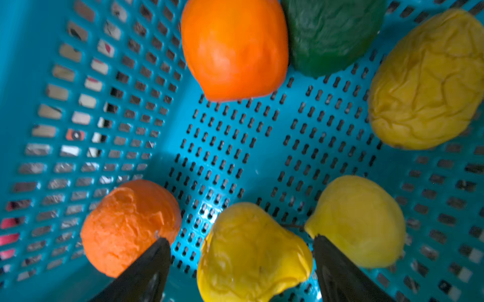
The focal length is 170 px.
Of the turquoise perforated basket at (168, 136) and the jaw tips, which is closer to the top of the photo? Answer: the turquoise perforated basket at (168, 136)
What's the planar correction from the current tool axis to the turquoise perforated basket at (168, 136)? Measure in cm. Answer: left 7.1 centimeters, then up 2.3 centimeters
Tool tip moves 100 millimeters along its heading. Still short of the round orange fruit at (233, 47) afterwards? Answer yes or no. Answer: no
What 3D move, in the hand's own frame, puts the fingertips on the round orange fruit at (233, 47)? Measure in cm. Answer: left 0.3 centimeters, then up 9.3 centimeters, then forward 4.6 centimeters
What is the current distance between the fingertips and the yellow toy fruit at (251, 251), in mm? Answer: 12 millimeters
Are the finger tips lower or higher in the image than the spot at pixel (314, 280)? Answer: higher
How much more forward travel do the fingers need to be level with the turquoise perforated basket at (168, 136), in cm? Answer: 9.4 centimeters
